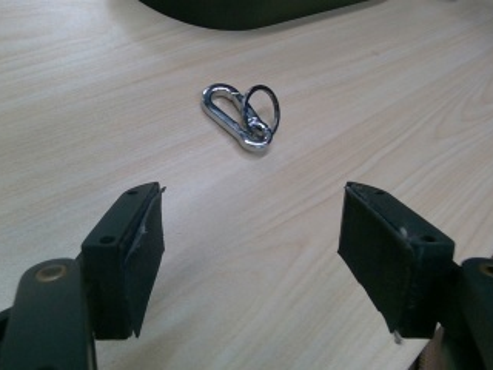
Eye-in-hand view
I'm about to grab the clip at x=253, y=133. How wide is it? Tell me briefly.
The breadth of the clip at x=253, y=133 is about 4.4 centimetres.
